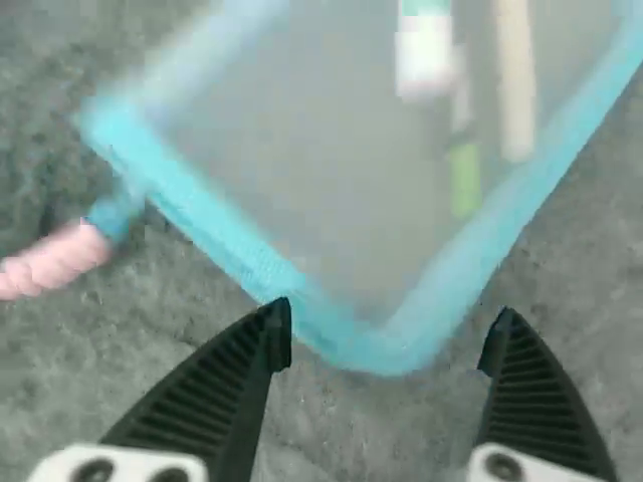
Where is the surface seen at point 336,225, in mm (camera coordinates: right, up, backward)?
(2, 6, -180)

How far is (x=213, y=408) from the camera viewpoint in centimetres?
9.0

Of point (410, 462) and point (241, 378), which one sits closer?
point (241, 378)

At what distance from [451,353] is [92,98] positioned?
0.556 ft

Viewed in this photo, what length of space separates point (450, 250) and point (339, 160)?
59 millimetres

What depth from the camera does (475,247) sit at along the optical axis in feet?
0.617

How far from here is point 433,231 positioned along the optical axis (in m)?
0.186

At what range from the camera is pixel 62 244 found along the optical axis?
163 millimetres

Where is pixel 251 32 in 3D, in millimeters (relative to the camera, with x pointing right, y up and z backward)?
(-31, 81, -177)

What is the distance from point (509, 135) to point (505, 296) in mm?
68

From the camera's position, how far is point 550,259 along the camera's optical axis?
7.60 inches

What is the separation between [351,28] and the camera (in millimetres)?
183

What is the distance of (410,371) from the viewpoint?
0.182 m

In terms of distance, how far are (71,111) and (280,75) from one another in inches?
3.07

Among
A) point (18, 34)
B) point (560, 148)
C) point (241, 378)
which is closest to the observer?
point (241, 378)

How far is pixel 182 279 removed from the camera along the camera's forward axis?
0.559ft

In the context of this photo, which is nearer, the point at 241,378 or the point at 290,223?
the point at 241,378

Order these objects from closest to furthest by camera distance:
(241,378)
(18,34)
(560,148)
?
1. (241,378)
2. (18,34)
3. (560,148)

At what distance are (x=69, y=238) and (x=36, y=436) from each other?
0.071 meters

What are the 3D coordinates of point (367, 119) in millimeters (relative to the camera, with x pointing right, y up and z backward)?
(15, 49, -183)

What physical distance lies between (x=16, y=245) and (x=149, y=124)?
0.064 meters

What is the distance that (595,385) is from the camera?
19.3cm
